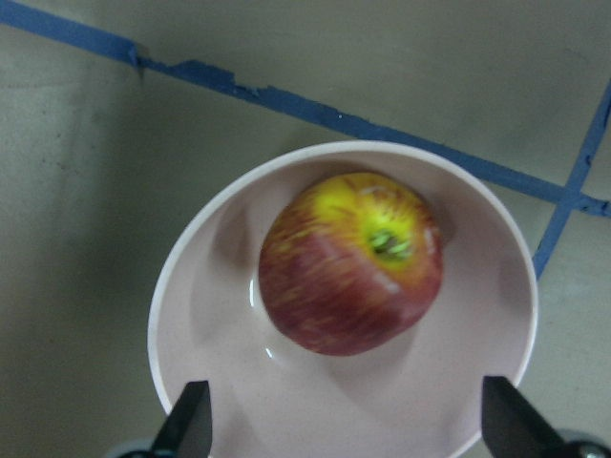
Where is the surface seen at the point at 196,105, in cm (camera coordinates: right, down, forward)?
(-5.2, -5.6, 20.3)

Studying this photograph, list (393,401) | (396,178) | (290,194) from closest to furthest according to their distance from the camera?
(396,178), (290,194), (393,401)

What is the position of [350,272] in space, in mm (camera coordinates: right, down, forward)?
(15, 16, 161)

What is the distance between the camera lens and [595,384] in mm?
277

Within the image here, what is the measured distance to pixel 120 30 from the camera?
0.191 metres

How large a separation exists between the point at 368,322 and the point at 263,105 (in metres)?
0.111

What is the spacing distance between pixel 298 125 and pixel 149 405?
0.557 ft

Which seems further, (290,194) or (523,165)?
(523,165)

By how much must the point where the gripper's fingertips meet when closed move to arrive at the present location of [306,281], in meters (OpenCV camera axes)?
(-0.013, -0.039, 0.002)

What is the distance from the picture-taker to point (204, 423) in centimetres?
13.9

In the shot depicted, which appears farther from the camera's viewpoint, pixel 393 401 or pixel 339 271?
pixel 393 401

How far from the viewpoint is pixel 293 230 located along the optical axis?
167mm

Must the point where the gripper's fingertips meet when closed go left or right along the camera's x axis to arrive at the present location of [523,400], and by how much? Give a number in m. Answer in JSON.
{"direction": "right", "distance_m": 0.049}

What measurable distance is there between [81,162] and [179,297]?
3.28 inches

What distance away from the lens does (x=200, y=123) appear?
0.205m

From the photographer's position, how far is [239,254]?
21.3cm

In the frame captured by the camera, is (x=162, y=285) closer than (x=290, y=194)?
Yes

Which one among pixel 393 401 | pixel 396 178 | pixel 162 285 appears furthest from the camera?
pixel 393 401

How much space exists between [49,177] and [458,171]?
17.8 cm

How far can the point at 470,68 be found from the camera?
0.215 m

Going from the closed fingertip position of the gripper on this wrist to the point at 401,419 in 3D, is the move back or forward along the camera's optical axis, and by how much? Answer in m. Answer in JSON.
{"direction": "forward", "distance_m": 0.057}

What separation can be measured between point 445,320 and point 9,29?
23.8cm

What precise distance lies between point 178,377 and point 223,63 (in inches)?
5.38

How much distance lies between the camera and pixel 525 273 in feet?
0.571

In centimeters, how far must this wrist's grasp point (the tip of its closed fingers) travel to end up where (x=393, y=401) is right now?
7.8

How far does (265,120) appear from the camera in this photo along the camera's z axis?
20.9cm

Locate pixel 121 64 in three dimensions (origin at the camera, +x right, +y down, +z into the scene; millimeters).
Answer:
(-83, -72, 194)
